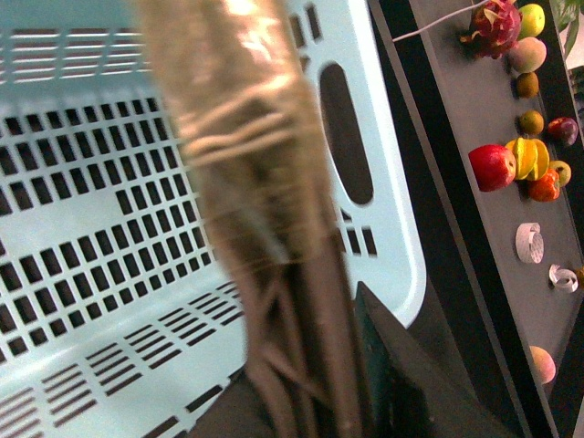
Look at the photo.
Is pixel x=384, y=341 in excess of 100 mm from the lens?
no

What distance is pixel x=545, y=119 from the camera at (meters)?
roughly 1.071 m

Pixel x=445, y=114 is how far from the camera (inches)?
roughly 22.1 in

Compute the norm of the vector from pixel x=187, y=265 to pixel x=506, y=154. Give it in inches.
roughly 26.0 in

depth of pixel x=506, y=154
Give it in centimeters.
roughly 71.3 cm

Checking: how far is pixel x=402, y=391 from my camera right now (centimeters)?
roughly 6.9 cm

